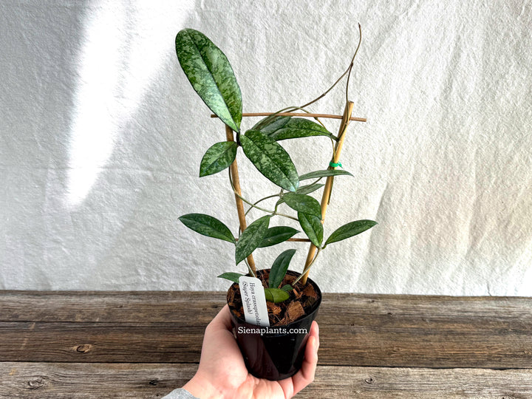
Determine whether the vertical bamboo stake at (330, 181) is positioned at a distance of less than 330mm from the camera. (yes/no) Answer: No.
How far apart are the spot at pixel (39, 165) and the white plastic tag at (253, 301) in real space, point to point, in mm? A rough figure will do. Answer: About 446mm.
Judging from the image, how far is the black plastic pot at (275, 344) from the bamboo trellis at (329, 181), in mm? A rough figure will do. Answer: About 187mm.
